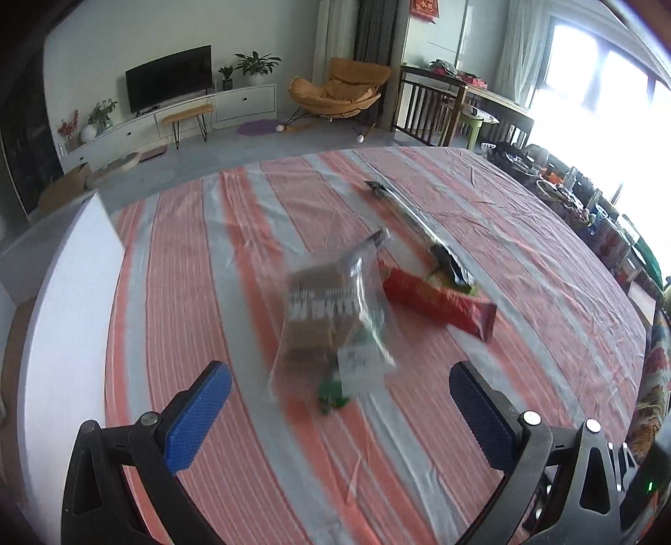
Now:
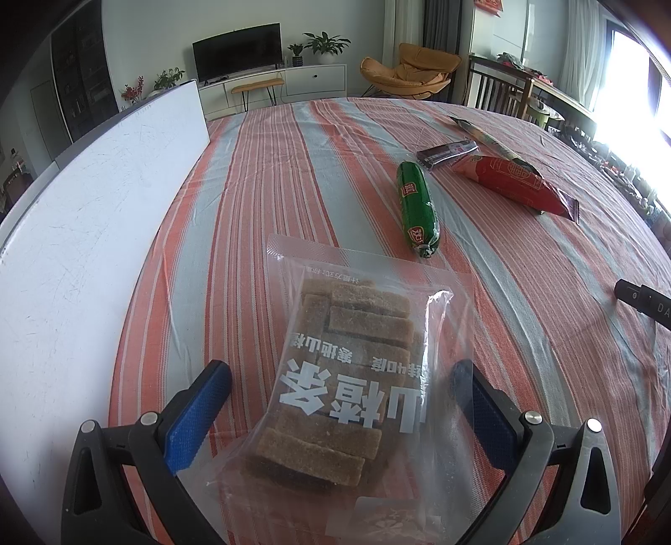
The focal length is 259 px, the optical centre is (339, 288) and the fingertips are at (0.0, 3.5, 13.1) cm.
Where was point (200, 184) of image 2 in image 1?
[124, 328]
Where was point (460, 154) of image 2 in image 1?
[370, 258]
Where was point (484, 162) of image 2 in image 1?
[392, 280]
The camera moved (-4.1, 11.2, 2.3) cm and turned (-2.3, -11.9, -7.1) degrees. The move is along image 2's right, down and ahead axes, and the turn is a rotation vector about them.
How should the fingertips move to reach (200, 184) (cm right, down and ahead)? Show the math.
Match in image 1: (124, 328)
Lens distortion: too large to triangulate
Depth by eye ≈ 21.7 cm
Right of the camera ≈ -13.9 cm
Down from the camera ≈ -10.4 cm
Offset = (right, down, depth) - fingertips = (-13.9, -10.4, 21.7) - (0.0, 3.5, 13.1) = (-13.9, -13.9, 8.6) cm
Would the fingertips close on that exact spot? no
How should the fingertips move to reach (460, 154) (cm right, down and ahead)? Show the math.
Match in image 1: (370, 258)
Lens distortion: too large to triangulate
Depth by eye ≈ 22.8 cm
Right of the camera ≈ 13.0 cm
Down from the camera ≈ -14.3 cm
Offset = (right, down, depth) - fingertips = (13.0, -14.3, 22.8) - (0.0, 3.5, 13.1) = (13.0, -17.8, 9.7) cm
Would the fingertips close on that exact spot? no
